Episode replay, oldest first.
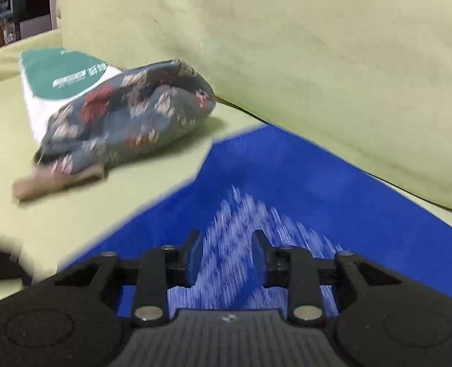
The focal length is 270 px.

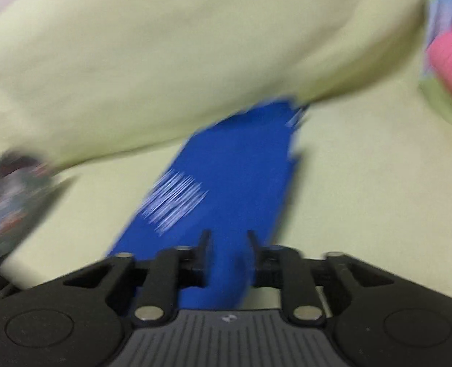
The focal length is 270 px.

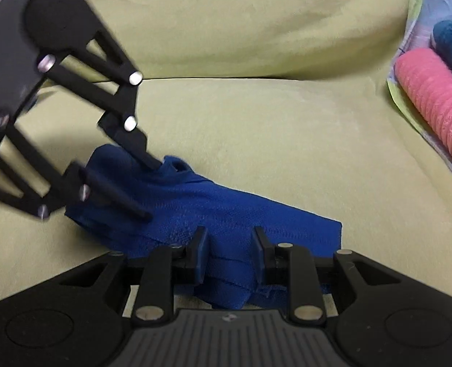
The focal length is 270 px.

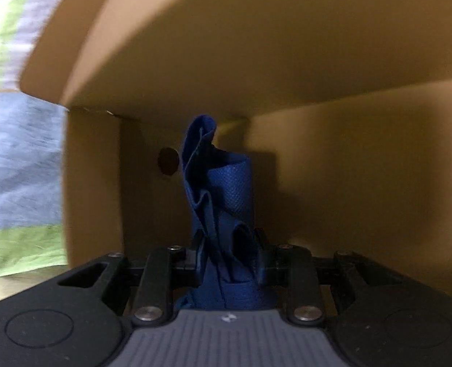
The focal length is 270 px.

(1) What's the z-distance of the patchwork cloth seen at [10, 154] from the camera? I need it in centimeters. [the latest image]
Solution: 21.4
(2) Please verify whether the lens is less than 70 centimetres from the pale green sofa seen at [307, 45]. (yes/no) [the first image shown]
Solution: yes
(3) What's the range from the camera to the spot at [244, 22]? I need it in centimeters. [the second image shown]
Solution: 35.3
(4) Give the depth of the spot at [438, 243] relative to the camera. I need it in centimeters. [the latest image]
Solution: 8.7
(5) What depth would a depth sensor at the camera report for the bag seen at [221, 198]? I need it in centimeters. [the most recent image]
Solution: 12.1
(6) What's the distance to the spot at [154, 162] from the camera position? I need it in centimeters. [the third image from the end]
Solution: 43.9
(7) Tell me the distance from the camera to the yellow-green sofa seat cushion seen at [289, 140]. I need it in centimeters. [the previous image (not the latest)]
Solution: 30.2
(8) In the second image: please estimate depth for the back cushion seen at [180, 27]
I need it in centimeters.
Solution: 36.8
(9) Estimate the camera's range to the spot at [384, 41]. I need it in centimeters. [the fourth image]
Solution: 7.0
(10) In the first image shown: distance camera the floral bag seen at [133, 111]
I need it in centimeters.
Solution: 35.0
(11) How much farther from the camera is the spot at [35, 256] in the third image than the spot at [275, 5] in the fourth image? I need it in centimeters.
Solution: 12.2
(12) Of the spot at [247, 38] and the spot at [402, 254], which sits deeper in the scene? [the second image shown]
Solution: spot at [247, 38]
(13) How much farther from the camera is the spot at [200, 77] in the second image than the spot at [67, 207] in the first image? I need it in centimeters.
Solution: 7.5
